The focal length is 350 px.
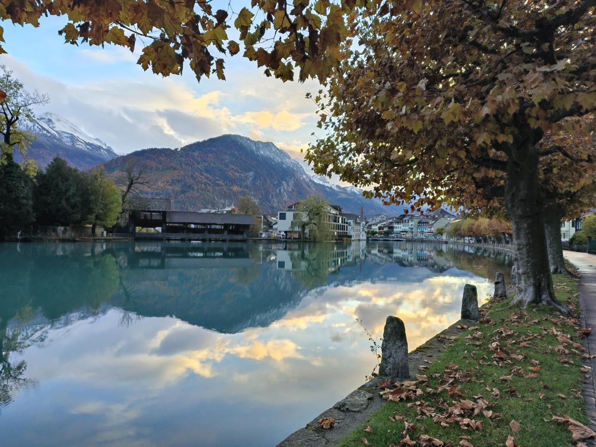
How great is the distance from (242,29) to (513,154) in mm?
7259

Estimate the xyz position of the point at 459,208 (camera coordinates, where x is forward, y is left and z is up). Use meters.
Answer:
(14.90, -6.88, 0.65)

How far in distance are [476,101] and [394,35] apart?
311 cm

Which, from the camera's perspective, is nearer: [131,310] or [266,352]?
[266,352]

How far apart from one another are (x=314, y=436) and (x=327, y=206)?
6824 centimetres

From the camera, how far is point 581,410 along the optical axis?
364cm

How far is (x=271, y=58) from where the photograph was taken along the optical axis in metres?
2.79

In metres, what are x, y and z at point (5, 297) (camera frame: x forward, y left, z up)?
(12.28, 10.27, -2.59)

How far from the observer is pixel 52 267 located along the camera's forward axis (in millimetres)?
20688

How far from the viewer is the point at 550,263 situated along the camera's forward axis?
56.7 feet

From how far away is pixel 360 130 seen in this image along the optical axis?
704cm

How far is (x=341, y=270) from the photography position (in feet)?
78.8

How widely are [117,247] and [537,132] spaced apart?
139 feet

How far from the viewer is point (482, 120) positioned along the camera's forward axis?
5.81m

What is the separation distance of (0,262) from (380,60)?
25.0m

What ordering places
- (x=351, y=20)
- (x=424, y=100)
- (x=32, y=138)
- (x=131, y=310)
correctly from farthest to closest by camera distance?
(x=32, y=138), (x=131, y=310), (x=351, y=20), (x=424, y=100)

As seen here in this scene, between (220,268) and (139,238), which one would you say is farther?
(139,238)

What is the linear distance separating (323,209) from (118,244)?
37118mm

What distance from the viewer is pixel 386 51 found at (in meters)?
6.38

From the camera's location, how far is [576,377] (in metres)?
4.49

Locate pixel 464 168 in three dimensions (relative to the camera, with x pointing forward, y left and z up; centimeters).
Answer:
(876, -417, 137)

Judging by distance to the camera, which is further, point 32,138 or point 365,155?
point 32,138

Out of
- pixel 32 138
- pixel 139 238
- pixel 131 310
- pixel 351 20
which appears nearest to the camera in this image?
pixel 351 20
